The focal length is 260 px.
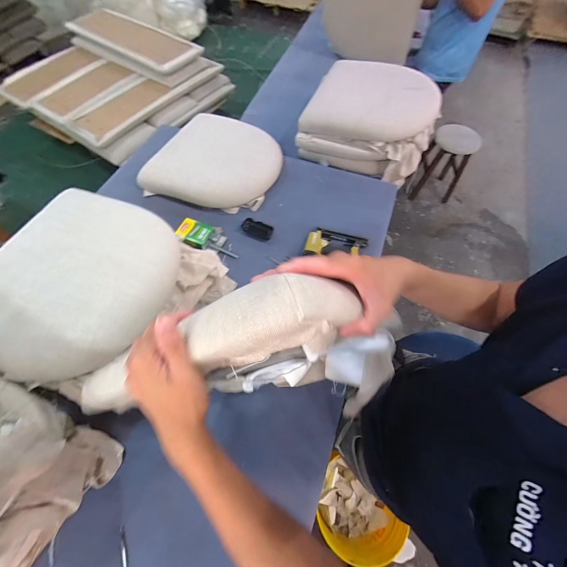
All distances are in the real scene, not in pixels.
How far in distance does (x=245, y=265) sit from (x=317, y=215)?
31.7 cm

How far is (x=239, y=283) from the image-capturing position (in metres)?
0.823

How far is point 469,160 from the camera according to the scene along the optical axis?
1.817 metres

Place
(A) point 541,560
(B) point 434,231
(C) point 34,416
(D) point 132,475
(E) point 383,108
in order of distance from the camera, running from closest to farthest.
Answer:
(A) point 541,560 → (C) point 34,416 → (D) point 132,475 → (E) point 383,108 → (B) point 434,231

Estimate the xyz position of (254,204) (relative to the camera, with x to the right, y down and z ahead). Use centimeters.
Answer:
(-10.5, -28.2, 93.2)

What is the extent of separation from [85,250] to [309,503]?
759 mm

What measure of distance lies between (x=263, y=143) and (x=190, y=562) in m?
1.222

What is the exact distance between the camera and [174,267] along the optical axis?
0.600 metres

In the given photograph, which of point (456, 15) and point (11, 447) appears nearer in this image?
point (11, 447)

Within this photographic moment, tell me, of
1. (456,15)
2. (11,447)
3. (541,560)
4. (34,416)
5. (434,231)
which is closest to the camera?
(541,560)

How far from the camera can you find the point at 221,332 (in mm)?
238

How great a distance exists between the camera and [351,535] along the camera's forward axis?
1.002 m

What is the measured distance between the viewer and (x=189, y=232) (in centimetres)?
86.4

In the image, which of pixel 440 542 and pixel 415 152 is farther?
pixel 415 152

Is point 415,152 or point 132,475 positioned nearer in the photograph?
point 132,475

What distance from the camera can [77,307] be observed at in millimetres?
536

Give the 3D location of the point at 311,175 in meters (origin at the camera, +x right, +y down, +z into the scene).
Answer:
(0.111, -0.421, 1.016)

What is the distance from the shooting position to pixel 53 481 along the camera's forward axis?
0.506 m

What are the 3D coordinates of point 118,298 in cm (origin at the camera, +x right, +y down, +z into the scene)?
(-33.8, 3.0, 53.6)

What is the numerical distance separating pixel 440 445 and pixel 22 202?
2650 mm

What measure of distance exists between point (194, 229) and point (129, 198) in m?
0.325

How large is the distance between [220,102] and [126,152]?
37.88 inches

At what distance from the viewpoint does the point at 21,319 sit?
52.6 centimetres
